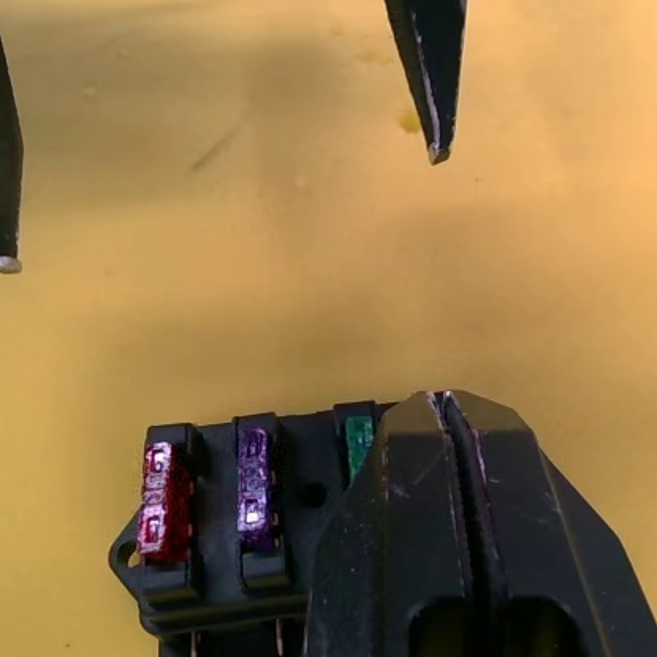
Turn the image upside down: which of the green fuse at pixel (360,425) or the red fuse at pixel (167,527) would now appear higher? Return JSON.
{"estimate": "the red fuse"}
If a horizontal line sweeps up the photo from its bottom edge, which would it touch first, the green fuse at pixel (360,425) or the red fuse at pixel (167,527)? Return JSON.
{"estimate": "the red fuse"}
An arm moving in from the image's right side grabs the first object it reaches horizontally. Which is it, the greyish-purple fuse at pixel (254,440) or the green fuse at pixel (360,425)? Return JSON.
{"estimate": "the green fuse"}
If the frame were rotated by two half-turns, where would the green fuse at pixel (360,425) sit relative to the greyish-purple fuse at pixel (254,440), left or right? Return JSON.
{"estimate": "right"}
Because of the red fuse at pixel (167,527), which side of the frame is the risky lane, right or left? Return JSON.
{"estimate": "left"}
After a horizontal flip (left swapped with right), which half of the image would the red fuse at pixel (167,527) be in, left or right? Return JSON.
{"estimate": "right"}
